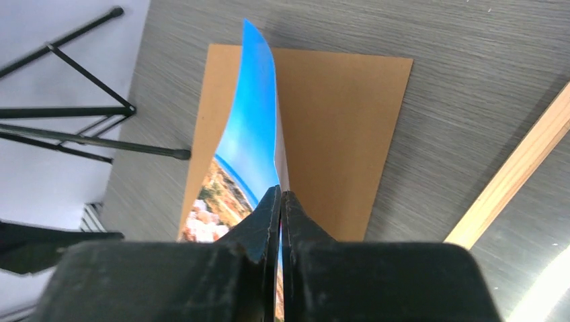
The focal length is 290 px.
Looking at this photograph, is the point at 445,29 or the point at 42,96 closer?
the point at 445,29

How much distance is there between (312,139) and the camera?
0.35 meters

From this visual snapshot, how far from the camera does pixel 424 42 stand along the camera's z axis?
27.6cm

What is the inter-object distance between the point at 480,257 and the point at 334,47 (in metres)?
0.26

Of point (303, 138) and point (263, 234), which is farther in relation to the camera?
point (303, 138)

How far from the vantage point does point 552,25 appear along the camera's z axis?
0.22 metres

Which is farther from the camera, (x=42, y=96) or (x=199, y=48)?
(x=42, y=96)

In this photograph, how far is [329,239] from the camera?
0.275ft

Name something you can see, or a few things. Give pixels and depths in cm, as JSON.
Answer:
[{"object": "brown backing board", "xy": [336, 134], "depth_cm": 32.9}]

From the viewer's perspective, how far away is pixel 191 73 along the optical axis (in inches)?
18.80

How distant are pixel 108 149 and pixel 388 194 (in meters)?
0.64

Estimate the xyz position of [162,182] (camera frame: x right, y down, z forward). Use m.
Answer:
(-0.228, 0.038, 0.531)

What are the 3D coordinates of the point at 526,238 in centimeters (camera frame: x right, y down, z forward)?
(19.6, 6.3, 23.5)

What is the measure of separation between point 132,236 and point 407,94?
582 millimetres

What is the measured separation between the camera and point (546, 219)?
0.748 feet

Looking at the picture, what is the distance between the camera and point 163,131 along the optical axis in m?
0.53

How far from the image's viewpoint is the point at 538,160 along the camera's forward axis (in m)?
0.22

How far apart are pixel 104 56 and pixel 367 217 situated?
23.59 inches
